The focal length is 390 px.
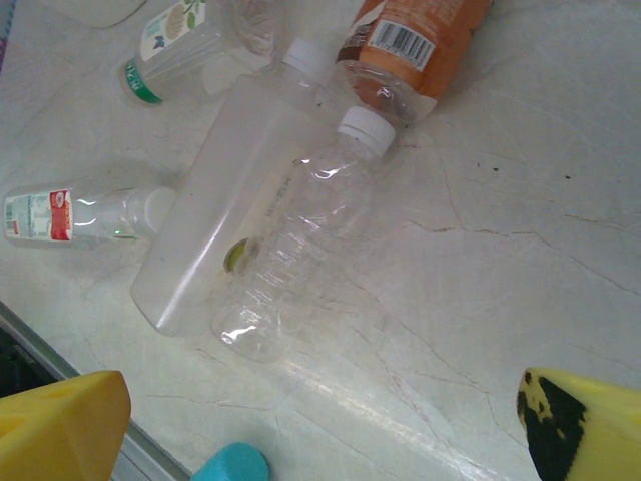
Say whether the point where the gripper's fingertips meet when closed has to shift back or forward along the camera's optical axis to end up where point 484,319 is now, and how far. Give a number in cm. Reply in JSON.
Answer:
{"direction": "forward", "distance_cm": 11.6}

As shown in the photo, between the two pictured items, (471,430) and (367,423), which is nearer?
(471,430)

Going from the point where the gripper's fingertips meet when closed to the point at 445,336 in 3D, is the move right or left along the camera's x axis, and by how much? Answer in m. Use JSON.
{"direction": "right", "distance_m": 0.070}

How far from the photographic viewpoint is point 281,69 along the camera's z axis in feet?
0.80

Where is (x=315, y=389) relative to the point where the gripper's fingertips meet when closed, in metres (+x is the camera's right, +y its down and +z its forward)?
(-0.001, 0.061, 0.163)

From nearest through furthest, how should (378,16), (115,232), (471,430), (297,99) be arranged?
1. (378,16)
2. (471,430)
3. (297,99)
4. (115,232)

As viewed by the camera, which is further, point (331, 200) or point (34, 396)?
point (331, 200)

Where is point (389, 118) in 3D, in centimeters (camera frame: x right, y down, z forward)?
(4.2, -7.1, 22.6)

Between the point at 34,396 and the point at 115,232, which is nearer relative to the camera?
the point at 34,396

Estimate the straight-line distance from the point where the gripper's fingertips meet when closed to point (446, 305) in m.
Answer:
0.14

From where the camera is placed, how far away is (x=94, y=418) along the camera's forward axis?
8.1 cm

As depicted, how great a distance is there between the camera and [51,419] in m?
0.07

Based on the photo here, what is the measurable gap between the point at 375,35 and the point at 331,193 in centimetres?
9.6

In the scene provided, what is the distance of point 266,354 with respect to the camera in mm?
273

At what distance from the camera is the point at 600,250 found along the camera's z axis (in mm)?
185

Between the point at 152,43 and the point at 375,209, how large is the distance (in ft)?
0.65

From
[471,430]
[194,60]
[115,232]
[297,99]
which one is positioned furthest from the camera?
[115,232]

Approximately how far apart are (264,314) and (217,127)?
12.6 centimetres

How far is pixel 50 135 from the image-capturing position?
0.46 meters

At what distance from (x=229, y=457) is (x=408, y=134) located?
230 mm

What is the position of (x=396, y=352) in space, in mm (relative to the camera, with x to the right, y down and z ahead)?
(47, 65, 231)

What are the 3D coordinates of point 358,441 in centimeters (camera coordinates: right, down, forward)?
(2.6, 12.1, 23.8)

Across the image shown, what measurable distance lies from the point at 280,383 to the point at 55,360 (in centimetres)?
29.7

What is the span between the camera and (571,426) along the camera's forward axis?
0.07 m

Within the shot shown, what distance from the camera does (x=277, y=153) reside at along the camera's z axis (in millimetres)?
232

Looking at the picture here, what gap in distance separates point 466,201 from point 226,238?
14.2cm

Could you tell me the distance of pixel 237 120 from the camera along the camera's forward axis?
0.24 metres
